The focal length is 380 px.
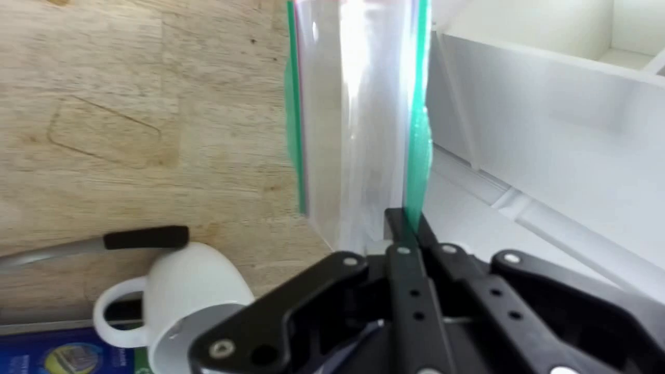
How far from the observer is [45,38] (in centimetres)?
26.0

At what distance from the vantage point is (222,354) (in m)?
0.08

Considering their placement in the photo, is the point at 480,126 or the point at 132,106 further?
the point at 480,126

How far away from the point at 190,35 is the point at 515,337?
31.1 cm

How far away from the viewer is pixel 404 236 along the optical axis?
139 mm

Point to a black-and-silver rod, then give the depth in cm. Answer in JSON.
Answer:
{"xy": [148, 237], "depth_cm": 36.0}

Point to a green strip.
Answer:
(419, 141)

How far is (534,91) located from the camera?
460mm

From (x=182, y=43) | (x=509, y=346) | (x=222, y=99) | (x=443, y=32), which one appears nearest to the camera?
(x=509, y=346)

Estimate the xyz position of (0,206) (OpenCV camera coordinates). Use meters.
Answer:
(-0.259, 0.014, 0.296)

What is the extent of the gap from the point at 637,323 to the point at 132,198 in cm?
36.0

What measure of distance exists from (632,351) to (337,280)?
0.245 ft

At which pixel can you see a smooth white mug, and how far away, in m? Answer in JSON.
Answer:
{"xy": [195, 282], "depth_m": 0.325}

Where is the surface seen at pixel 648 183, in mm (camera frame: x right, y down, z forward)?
(336, -7, 410)

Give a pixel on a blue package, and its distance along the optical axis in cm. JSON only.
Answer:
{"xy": [67, 358], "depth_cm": 34.6}

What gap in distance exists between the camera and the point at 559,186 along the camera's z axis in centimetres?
53.3

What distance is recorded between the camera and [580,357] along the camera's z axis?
2.90 inches

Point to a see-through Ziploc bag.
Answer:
(358, 130)

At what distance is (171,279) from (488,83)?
45.4 cm

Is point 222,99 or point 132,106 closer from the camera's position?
point 132,106

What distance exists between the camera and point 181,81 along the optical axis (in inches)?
12.48

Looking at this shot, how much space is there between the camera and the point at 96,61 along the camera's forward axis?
0.28 metres
